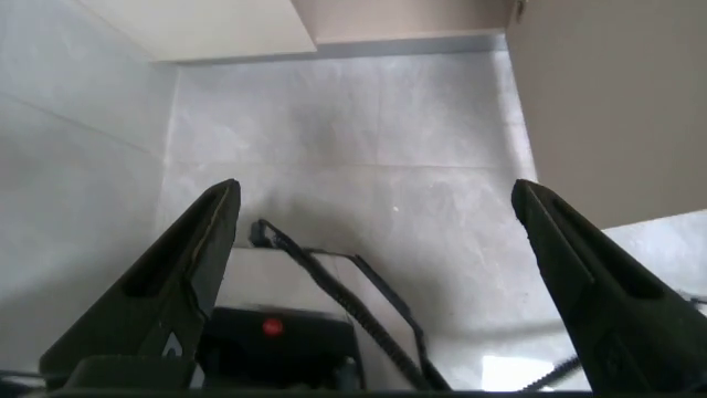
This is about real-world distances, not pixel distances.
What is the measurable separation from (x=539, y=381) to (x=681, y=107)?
61.2 centimetres

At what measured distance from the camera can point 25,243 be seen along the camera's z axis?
2.127 feet

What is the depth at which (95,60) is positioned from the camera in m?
0.755

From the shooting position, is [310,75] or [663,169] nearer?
[663,169]

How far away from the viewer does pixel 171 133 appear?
957mm

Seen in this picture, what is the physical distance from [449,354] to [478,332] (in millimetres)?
76

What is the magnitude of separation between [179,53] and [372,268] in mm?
654

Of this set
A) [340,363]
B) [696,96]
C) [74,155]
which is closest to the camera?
[696,96]

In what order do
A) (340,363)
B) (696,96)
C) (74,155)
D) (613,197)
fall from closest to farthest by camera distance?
(696,96), (613,197), (340,363), (74,155)

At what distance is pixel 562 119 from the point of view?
1.555 feet

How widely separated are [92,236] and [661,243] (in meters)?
1.151

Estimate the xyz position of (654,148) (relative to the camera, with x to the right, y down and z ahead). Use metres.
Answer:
(0.252, -0.041, 0.297)

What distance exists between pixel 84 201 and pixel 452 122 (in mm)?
807

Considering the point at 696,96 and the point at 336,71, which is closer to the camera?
the point at 696,96

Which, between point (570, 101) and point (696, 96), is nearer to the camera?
point (696, 96)

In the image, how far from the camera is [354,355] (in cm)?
54.3

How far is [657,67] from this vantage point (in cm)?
28.3

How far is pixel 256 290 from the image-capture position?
584 millimetres

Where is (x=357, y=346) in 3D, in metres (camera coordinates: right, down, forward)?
(0.010, 0.223, 0.541)

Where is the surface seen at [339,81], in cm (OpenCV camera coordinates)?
(-2.8, -28.6, 88.8)

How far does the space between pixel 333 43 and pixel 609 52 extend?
529 mm

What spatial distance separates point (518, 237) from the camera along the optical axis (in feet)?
2.448

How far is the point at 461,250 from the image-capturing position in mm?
766
